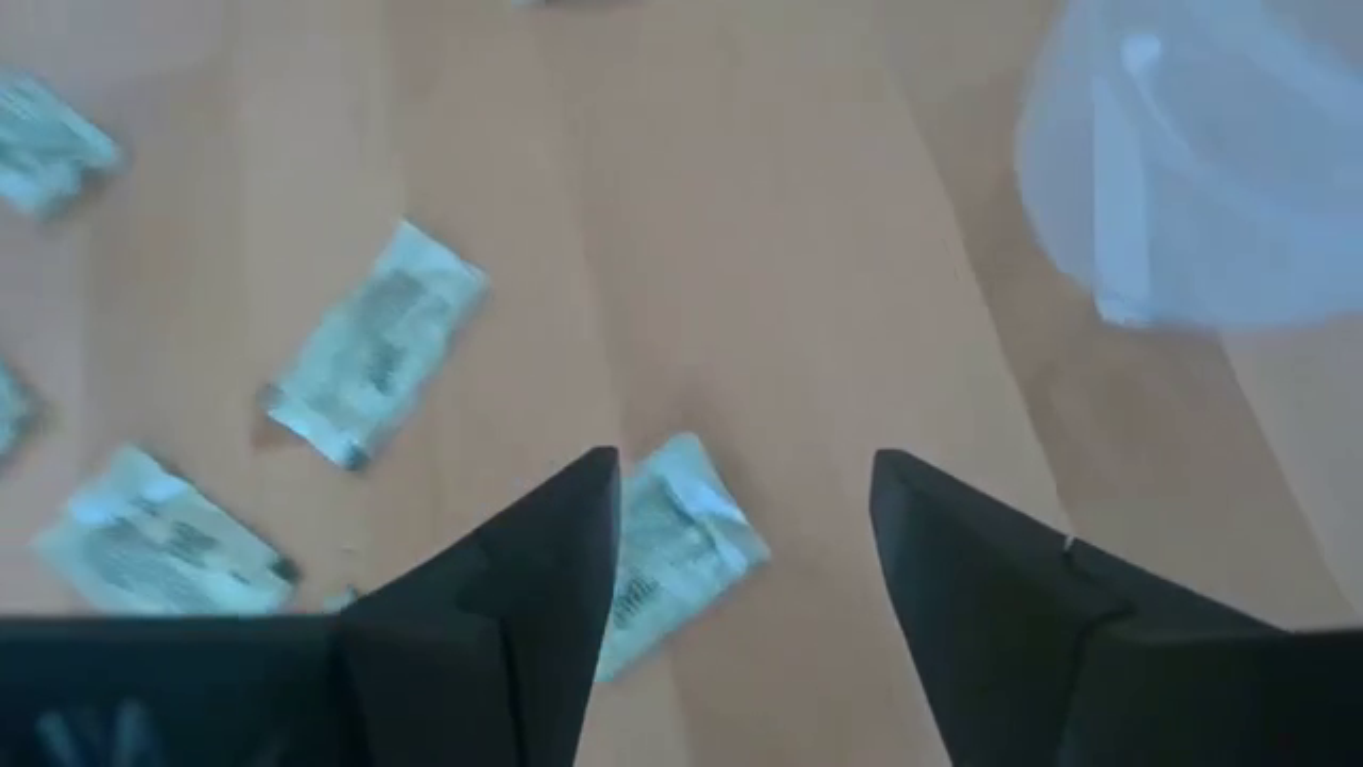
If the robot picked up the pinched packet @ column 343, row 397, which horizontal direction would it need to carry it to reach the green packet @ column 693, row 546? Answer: right
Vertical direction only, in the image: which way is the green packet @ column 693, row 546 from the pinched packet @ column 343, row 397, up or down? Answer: down
